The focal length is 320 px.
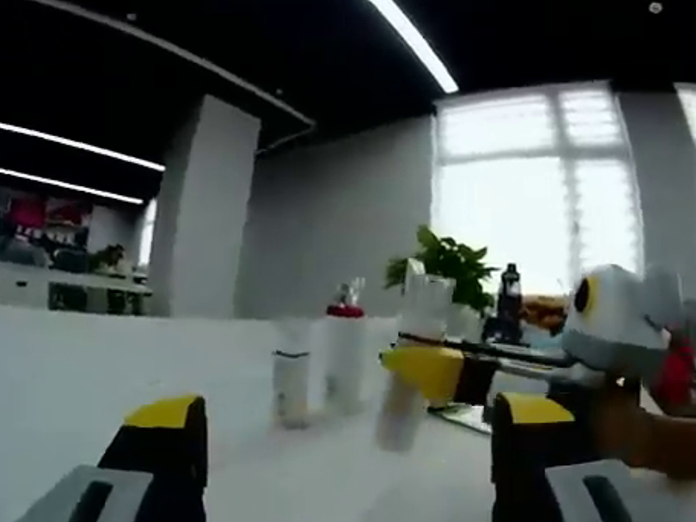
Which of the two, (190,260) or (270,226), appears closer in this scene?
(190,260)

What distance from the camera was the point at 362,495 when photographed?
19.1 cm

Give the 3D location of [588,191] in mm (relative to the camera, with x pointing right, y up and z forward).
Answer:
(1759, 489, 1837)

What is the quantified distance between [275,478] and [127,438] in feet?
0.598

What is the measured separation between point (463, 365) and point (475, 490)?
5.02 inches

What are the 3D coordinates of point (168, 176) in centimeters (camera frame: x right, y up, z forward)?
(-173.4, 81.0, 270.1)

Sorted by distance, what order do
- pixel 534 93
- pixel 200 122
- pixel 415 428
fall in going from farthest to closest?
pixel 200 122, pixel 534 93, pixel 415 428

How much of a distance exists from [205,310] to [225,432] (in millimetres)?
2625

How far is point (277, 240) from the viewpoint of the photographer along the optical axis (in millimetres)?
3521

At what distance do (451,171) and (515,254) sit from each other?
86.3cm

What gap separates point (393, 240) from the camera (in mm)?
2683

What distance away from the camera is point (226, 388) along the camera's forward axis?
0.393 metres

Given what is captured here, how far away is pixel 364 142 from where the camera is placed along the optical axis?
2996 mm

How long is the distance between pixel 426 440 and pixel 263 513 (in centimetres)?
19.1

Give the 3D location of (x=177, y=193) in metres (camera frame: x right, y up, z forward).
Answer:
(-1.489, 0.587, 2.503)

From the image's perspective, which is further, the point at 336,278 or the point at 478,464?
the point at 336,278

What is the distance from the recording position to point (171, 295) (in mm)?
2380

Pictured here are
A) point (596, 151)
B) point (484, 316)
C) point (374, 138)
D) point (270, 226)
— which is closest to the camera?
point (484, 316)

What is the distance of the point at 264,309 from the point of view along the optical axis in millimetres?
3501

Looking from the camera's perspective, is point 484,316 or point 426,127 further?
point 426,127

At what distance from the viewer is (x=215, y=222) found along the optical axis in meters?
2.706

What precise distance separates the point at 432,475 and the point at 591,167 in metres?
2.524

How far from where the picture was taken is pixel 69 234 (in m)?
3.512
